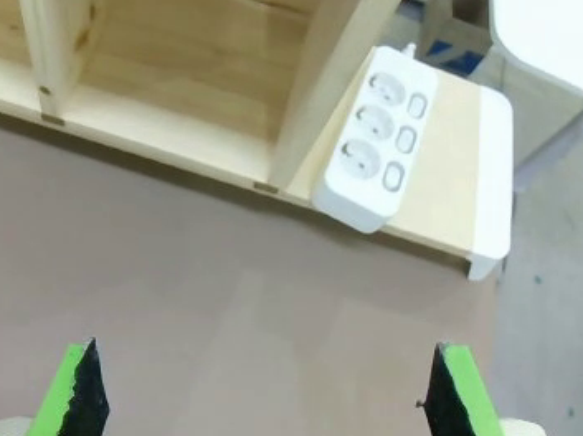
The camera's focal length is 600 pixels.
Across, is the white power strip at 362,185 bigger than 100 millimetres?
No
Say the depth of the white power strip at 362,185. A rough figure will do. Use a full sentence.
In camera coordinates, the white power strip at 362,185 has a depth of 485 millimetres.
